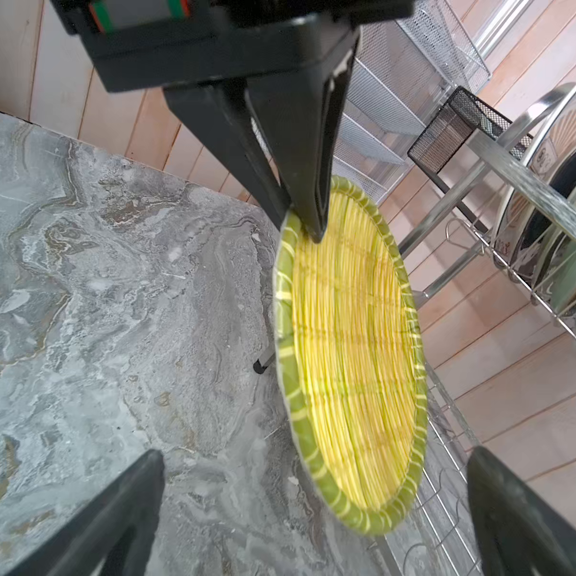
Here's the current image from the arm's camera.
How distant is the dish rack at pixel (444,553) from the gripper fingertips in cm? No need to be exact. Digits only.
43
How much farther forward along the tool axis is the yellow woven-pattern plate at pixel (351,370) than the fingertips in cm? No need to be exact. Digits only.
8
Lateral offset direction of the yellow woven-pattern plate at pixel (351,370) relative to the TCP: left or right?
right
